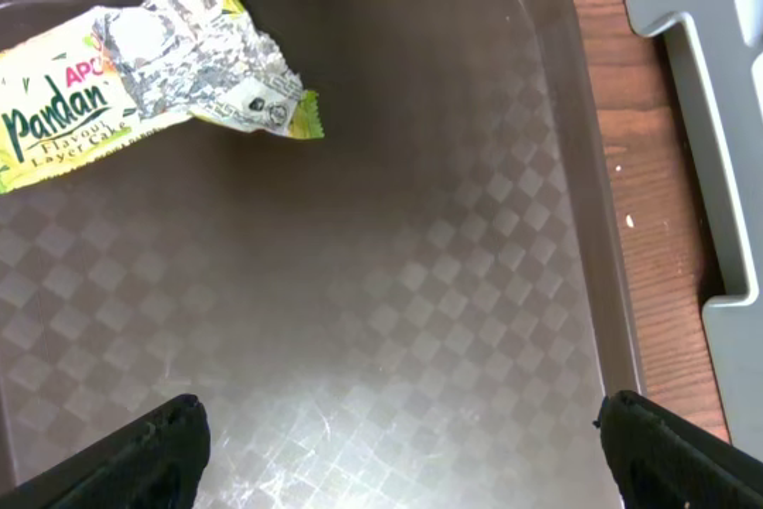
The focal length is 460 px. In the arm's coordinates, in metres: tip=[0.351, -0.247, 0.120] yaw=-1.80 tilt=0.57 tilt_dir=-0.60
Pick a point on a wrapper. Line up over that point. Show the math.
Wrapper: at (170, 61)
Going straight down, the gripper lands at: (341, 343)
Offset right in the picture ≈ -0.078 m
Offset up in the picture ≈ 0.126 m
Picture right, in the arm's axes = (cos(yaw), sin(yaw)) = (cos(-1.80), sin(-1.80)) = (-0.227, -0.974)
Picture up, in the arm's axes = (-sin(yaw), cos(yaw)) = (0.974, -0.227)
Move = offset right * picture right + offset up * picture up = -0.078 * (-0.227, -0.974) + 0.126 * (0.974, -0.227) = (0.140, 0.047) m
New position = tip + move = (0.351, -0.247) + (0.140, 0.047) = (0.491, -0.200) m
Length of the move = sqrt(0.140^2 + 0.047^2) = 0.148 m
Lined up to begin with (within 0.02 m)? 0.148 >= 0.02, so no
